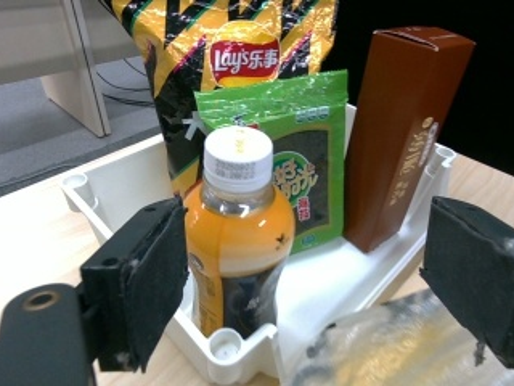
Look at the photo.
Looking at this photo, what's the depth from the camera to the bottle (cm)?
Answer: around 15.8 centimetres
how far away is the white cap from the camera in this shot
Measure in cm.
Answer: around 15.1 centimetres
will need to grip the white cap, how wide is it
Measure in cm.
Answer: around 2.9 centimetres
